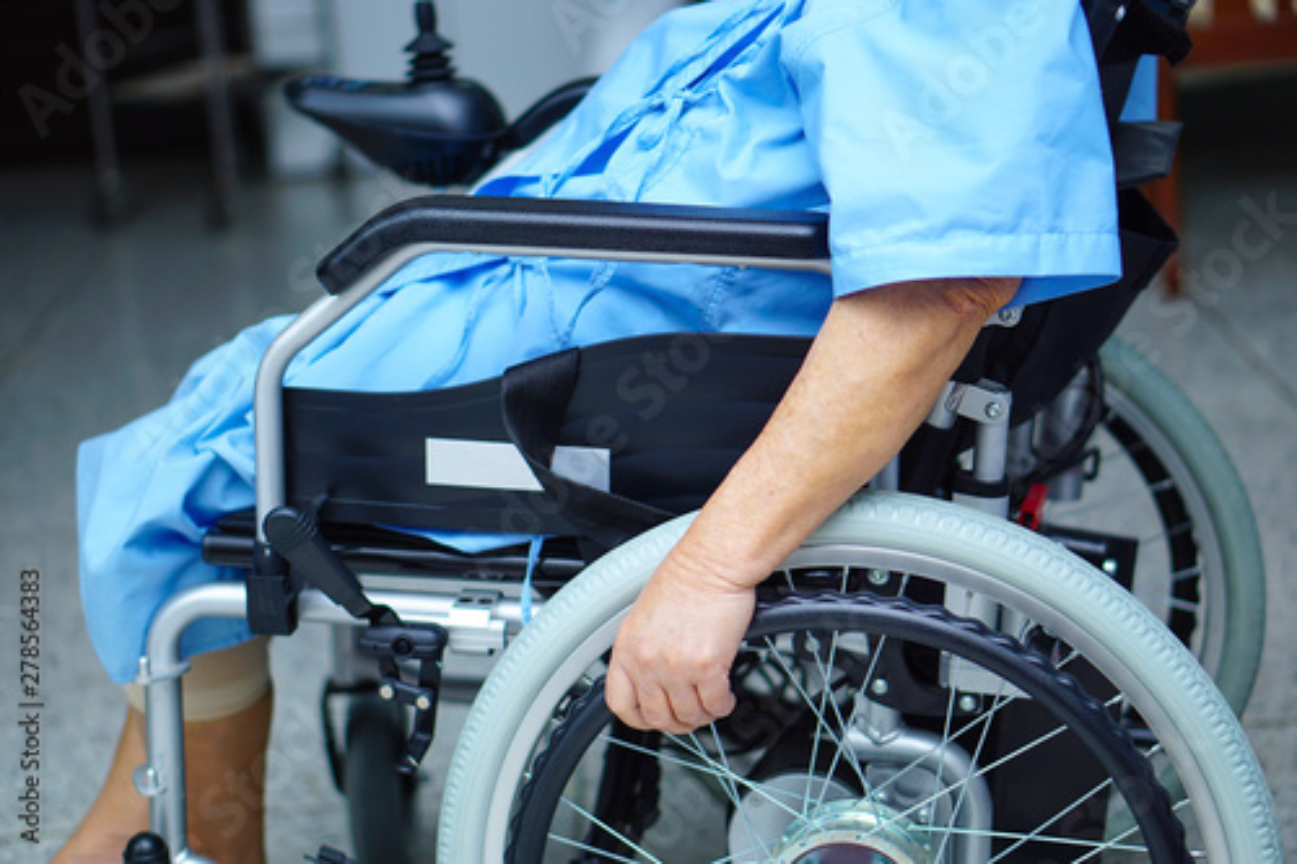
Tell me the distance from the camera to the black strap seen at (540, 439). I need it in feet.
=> 5.0
